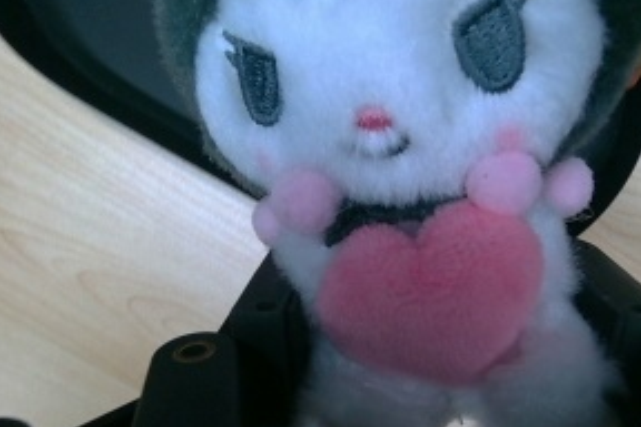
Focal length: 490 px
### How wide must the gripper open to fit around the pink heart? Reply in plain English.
The physical width of the pink heart comes out to 2.7 cm.

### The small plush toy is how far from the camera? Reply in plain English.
The distance from the camera to the small plush toy comes out to 5.7 cm.

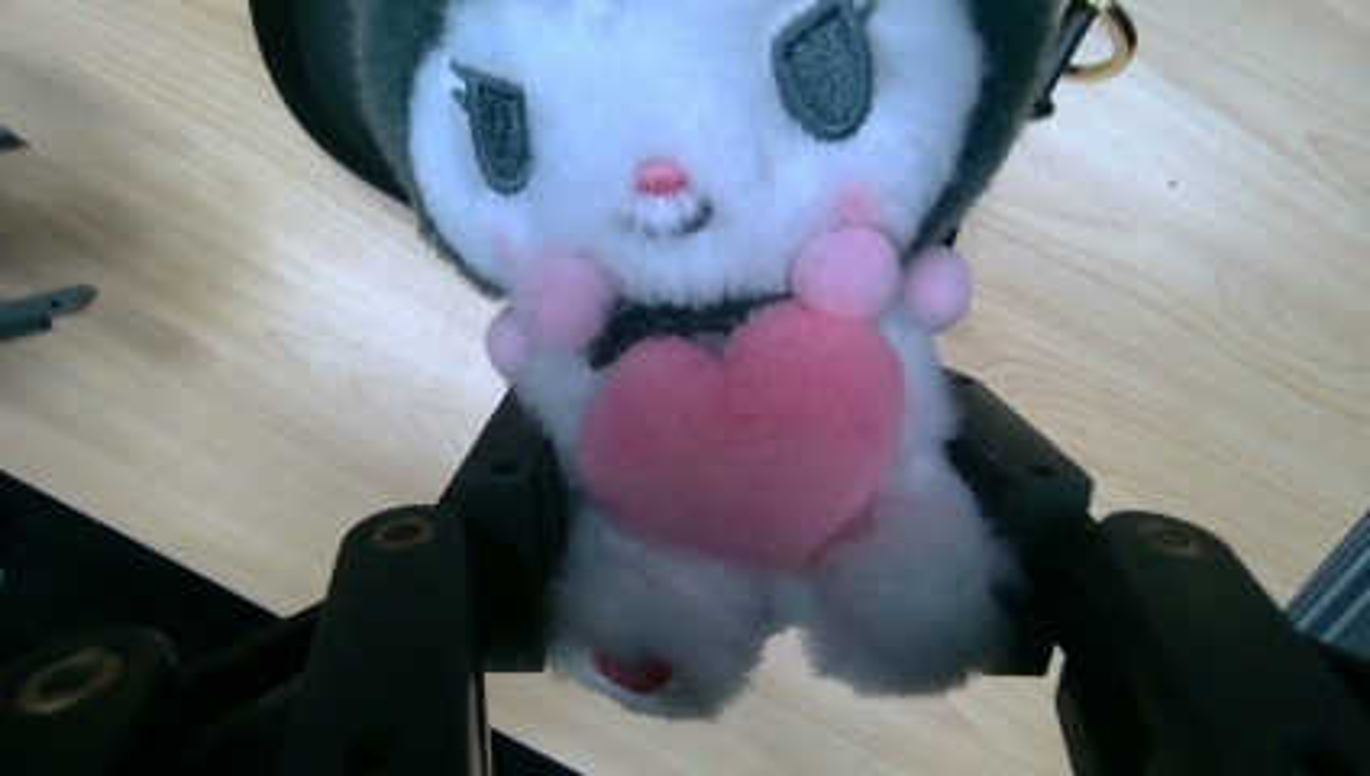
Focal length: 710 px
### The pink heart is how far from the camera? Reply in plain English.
The distance from the camera to the pink heart comes out to 6.4 cm.

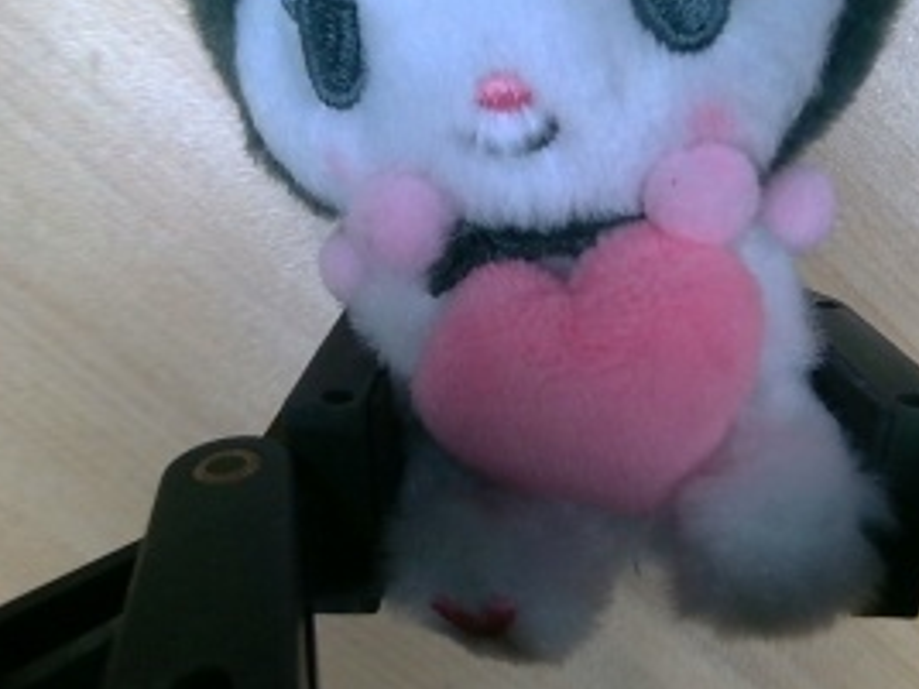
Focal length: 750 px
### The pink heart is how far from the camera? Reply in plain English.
The distance from the camera to the pink heart comes out to 6.2 cm.

